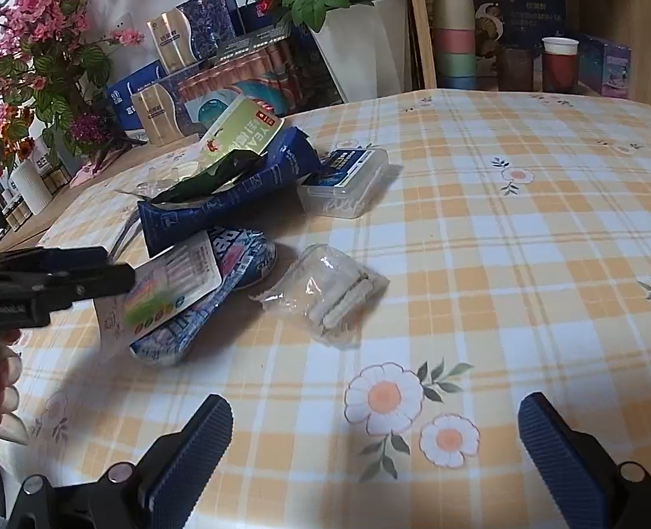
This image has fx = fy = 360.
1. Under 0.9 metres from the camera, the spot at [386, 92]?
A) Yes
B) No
A
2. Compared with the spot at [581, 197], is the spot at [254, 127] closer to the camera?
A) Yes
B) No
B
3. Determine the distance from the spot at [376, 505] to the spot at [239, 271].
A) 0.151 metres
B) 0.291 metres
A
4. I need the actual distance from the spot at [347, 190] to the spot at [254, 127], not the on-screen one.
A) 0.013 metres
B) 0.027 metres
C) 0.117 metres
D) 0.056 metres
C
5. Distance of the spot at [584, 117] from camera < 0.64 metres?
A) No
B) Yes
B
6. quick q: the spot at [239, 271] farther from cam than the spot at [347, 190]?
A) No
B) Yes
A
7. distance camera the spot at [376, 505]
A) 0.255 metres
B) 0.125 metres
B
